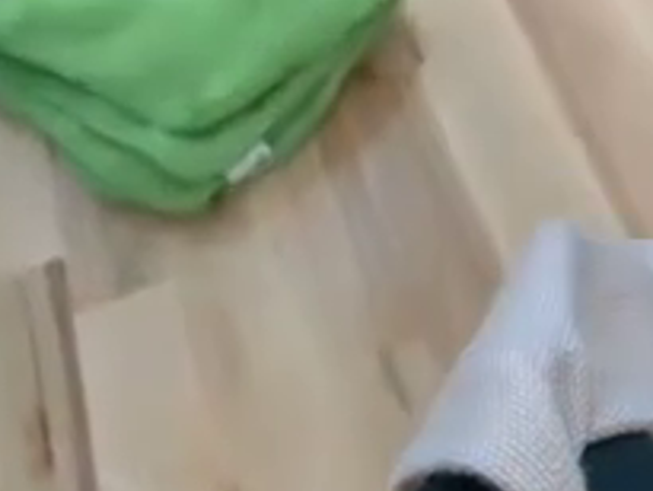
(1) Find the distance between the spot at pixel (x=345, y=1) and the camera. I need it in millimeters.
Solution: 449 millimeters.
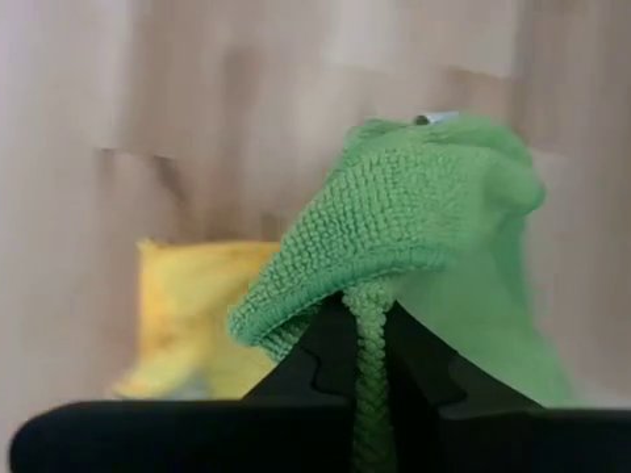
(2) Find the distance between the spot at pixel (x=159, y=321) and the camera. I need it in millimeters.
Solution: 173 millimeters.
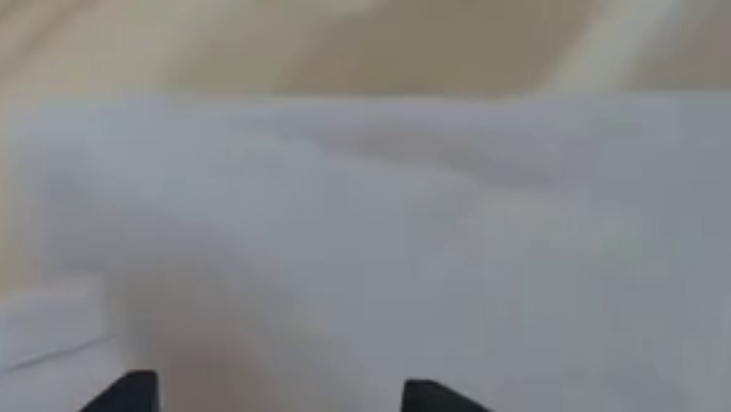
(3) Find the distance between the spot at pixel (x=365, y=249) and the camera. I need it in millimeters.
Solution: 180 millimeters.
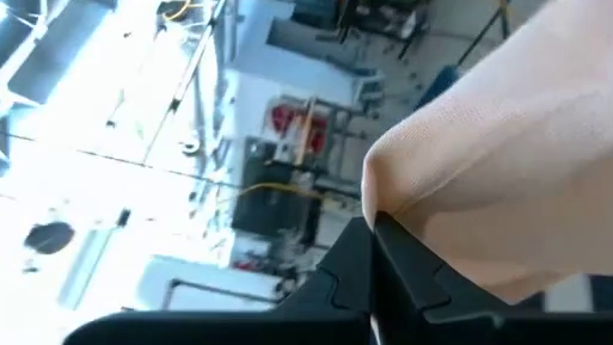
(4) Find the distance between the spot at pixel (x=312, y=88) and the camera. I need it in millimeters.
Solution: 4315 millimeters.
